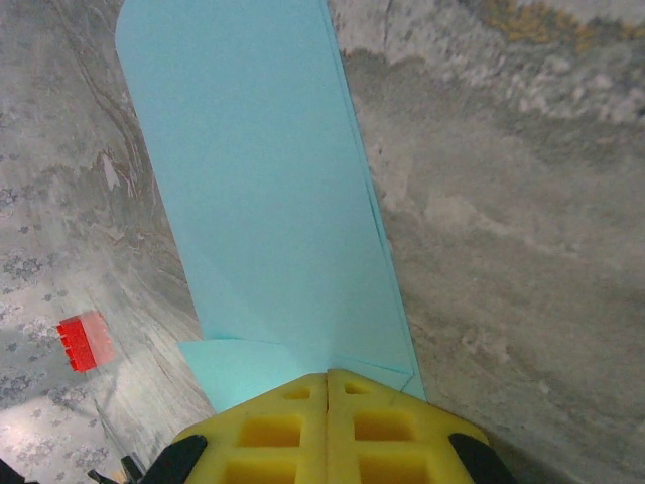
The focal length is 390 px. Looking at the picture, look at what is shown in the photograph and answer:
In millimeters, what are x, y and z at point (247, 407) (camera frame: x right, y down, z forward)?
(-14, 31, 73)

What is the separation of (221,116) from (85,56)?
11.7cm

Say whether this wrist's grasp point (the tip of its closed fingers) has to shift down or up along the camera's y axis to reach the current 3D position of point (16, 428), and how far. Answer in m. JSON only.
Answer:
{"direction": "down", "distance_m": 0.255}

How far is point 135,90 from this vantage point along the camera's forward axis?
0.137 m

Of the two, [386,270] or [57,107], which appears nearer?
[386,270]

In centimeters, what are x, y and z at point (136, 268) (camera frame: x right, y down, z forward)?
(-9.9, 1.4, 20.6)

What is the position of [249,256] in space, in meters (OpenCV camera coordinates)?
(-0.021, 0.004, 0.109)

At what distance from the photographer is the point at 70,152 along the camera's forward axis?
0.822 ft

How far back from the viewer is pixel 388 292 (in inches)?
2.86

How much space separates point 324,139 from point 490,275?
38 mm

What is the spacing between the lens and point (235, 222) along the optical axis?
109mm

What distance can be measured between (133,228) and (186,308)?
0.180 ft

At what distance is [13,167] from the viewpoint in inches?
23.13

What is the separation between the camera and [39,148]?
13.41 inches

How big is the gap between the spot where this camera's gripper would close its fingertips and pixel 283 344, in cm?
2.1

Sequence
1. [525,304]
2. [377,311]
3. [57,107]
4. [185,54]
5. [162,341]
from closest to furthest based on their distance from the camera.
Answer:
[525,304], [377,311], [185,54], [162,341], [57,107]

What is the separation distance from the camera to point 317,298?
0.295 feet

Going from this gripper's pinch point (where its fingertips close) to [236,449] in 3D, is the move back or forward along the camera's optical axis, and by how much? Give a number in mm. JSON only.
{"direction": "back", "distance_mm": 33}

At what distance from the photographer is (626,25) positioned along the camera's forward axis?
38 millimetres

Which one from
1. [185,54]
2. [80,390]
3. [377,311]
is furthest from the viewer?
[80,390]

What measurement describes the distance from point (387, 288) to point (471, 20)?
0.144ft

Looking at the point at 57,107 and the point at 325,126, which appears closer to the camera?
the point at 325,126

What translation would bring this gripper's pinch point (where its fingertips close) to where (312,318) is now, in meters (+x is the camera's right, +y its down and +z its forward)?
(-0.004, -0.017, 0.000)

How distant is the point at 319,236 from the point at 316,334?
0.084 ft

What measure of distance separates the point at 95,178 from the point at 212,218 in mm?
140

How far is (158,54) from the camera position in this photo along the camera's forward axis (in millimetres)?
116
